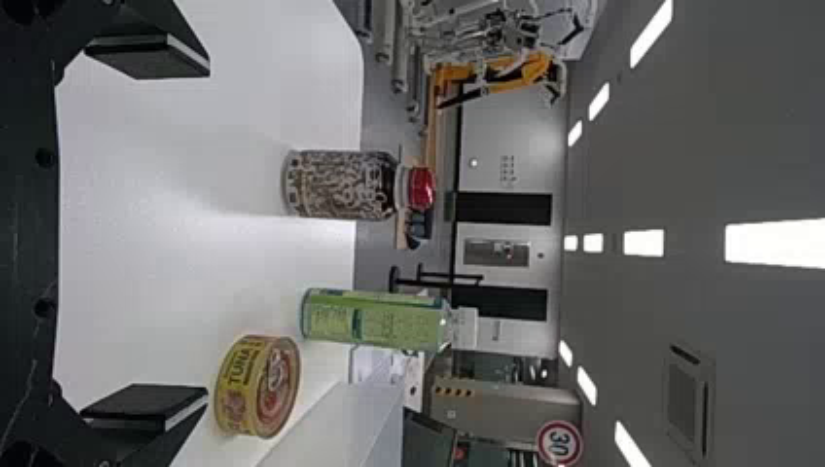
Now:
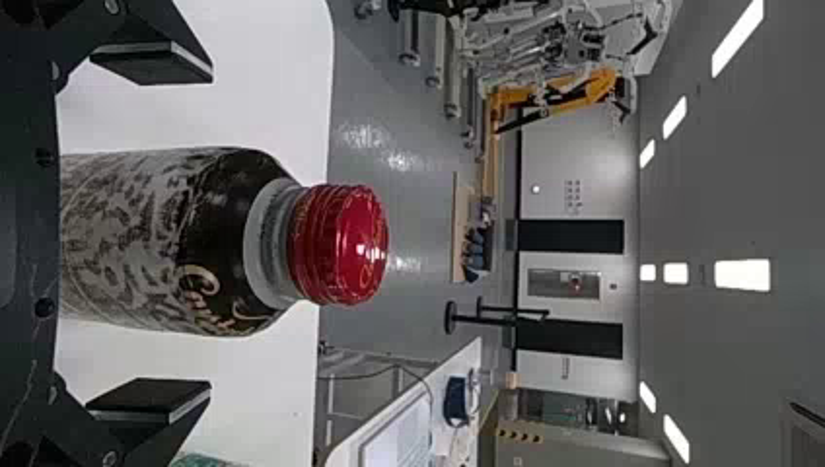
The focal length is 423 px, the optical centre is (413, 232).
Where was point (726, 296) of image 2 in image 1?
[631, 262]
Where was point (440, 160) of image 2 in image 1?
[387, 133]
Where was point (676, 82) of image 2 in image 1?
[600, 71]
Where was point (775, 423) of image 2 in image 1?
[659, 363]
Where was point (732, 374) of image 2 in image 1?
[632, 328]
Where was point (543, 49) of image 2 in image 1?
[485, 34]
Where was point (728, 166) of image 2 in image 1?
[639, 149]
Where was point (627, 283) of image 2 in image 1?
[553, 252]
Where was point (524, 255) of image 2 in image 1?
[461, 226]
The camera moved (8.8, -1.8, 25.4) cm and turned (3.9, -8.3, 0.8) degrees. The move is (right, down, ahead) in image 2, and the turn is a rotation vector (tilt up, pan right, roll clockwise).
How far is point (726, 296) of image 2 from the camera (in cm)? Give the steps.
Same point in image 1: (631, 262)
Lens distortion: small
Corrected for the turn = (631, 262) rotated by (-3.9, 8.3, -0.8) degrees = (718, 292)
Parallax in x = 718 - 726 = -8 px, too small to triangulate
Depth ≈ 449.2 cm
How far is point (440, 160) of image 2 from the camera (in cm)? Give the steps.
Same point in image 1: (387, 133)
Lens distortion: small
Corrected for the turn = (387, 133) rotated by (-3.9, 8.3, -0.8) degrees = (447, 163)
Parallax in x = 447 - 440 = 7 px, too small to triangulate
Depth ≈ 381.9 cm
